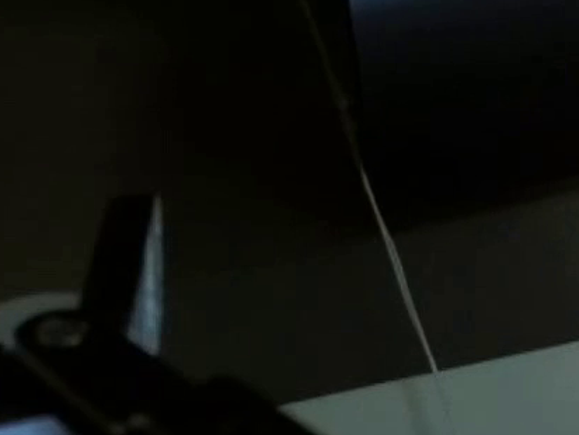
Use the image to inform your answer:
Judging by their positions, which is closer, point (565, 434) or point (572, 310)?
point (565, 434)

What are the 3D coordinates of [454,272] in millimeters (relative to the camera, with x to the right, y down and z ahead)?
(75, 25, 479)

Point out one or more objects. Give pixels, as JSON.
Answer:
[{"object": "single thin cord", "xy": [394, 257]}]

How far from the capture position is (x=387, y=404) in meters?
0.39

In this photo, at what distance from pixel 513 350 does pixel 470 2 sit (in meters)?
0.15

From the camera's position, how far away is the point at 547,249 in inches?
18.91

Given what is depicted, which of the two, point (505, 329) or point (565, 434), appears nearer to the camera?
point (565, 434)

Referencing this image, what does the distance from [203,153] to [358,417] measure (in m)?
0.24

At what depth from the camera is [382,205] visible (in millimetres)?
502

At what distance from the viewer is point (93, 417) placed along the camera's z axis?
10.2 centimetres

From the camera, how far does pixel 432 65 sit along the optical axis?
17.84 inches

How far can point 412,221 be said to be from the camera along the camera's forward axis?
50.8 centimetres

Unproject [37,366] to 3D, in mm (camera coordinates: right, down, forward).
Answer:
(-27, 16, 110)

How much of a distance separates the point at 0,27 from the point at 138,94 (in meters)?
0.18

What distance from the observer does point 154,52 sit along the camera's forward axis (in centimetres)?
70.3

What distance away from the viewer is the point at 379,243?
0.50 m

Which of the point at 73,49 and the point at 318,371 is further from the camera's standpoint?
the point at 73,49

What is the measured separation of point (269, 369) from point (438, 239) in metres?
0.11
